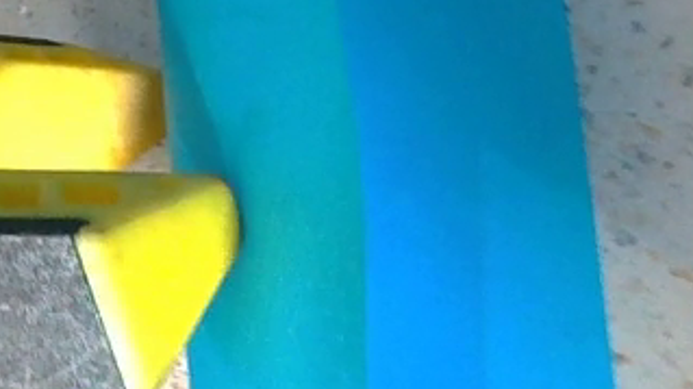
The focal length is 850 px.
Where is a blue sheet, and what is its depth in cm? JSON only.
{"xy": [368, 57], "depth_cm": 19.5}
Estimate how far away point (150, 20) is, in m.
0.26
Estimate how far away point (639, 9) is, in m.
0.15
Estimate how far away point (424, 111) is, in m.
0.18
